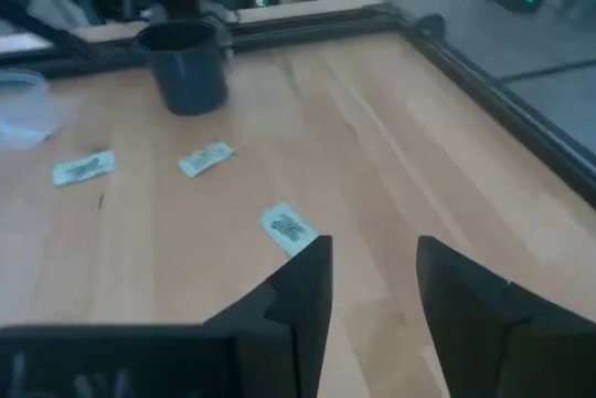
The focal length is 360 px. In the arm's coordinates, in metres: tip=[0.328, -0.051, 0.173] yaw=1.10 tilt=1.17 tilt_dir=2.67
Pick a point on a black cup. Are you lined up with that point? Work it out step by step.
Black cup: at (193, 71)
Where the gripper would land if lowered vertically: below the picture
Error right in the picture ~ -0.196 m
Error up in the picture ~ 0.354 m
Picture right, in the arm's axes = (cos(yaw), sin(yaw)) = (cos(1.10), sin(1.10)) = (0.454, 0.891)
Picture up, in the arm's axes = (-sin(yaw), cos(yaw)) = (-0.891, 0.454)
Move = error right * picture right + error up * picture up = -0.196 * (0.454, 0.891) + 0.354 * (-0.891, 0.454) = (-0.404, -0.014) m
Target = tip + move = (0.328, -0.051) + (-0.404, -0.014) = (-0.076, -0.065) m
Length of the move = sqrt((-0.404)**2 + (-0.014)**2) = 0.404 m
Lined up (within 0.02 m)? 0.404 >= 0.02, so no
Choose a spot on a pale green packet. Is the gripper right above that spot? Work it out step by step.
Pale green packet: at (289, 230)
Where the gripper would land if lowered vertically: below the picture
Error right in the picture ~ -0.066 m
Error up in the picture ~ 0.167 m
Picture right, in the arm's axes = (cos(yaw), sin(yaw)) = (cos(1.10), sin(1.10)) = (0.454, 0.891)
Picture up, in the arm's axes = (-sin(yaw), cos(yaw)) = (-0.891, 0.454)
Move = error right * picture right + error up * picture up = -0.066 * (0.454, 0.891) + 0.167 * (-0.891, 0.454) = (-0.179, 0.017) m
Target = tip + move = (0.328, -0.051) + (-0.179, 0.017) = (0.149, -0.034) m
Length of the move = sqrt((-0.179)**2 + 0.017**2) = 0.180 m
Lined up (within 0.02 m)? 0.180 >= 0.02, so no
